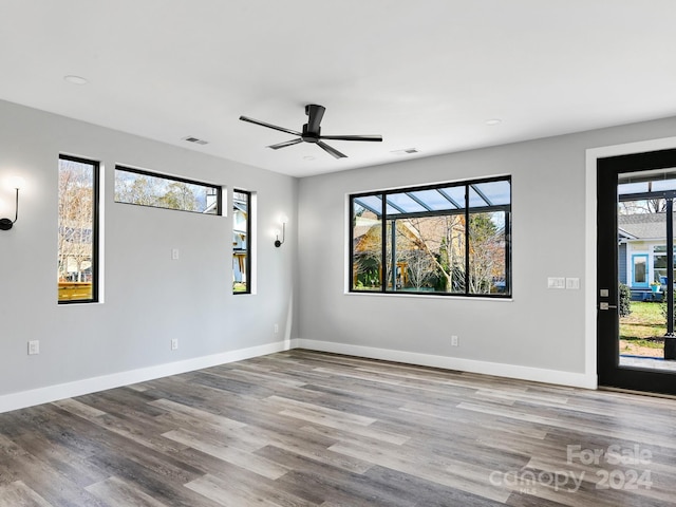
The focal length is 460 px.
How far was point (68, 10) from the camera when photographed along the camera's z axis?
2572mm

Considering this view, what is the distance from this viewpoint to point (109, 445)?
318 cm

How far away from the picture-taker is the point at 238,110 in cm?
417

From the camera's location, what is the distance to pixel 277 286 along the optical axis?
22.0 ft

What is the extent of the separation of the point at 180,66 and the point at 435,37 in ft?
5.88

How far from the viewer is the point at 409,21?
106 inches

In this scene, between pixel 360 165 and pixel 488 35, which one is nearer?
pixel 488 35

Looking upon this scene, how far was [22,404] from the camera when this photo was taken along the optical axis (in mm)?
4000

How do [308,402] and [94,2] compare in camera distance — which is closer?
[94,2]

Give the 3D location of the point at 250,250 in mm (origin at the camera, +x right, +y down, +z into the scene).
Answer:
(-1211, -37, 6363)

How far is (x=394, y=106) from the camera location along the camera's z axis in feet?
13.3

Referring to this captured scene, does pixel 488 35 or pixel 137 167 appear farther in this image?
pixel 137 167

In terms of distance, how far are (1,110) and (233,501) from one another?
378cm

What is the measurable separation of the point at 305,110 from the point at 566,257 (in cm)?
310

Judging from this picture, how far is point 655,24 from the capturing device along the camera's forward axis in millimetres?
2693

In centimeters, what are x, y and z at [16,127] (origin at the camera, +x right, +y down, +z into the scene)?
(-284, -111, 404)

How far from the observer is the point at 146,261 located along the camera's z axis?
502 cm

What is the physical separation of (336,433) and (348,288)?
3319mm

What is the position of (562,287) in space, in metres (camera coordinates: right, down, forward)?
(2.38, 0.36, 4.85)

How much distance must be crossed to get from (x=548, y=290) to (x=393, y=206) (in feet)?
7.60

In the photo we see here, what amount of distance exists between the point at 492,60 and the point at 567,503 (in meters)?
2.77

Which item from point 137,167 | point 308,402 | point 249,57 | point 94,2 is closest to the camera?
point 94,2

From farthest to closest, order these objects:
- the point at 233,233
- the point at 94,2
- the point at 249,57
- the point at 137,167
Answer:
the point at 233,233
the point at 137,167
the point at 249,57
the point at 94,2
